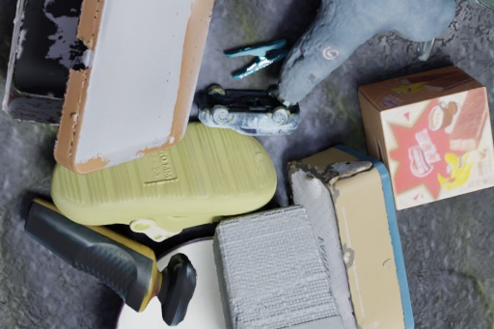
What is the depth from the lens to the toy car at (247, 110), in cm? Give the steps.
Edges: (196, 108), (300, 114)
Actual size across the view ~ 9.0 cm
Apparent size = sqrt((300 - 196)**2 + (114 - 108)**2) = 104 px
Focal length ~ 890 px
Distance from the camera = focal length * actual size / apparent size = 890 * 9.0 / 104 = 77.0 cm
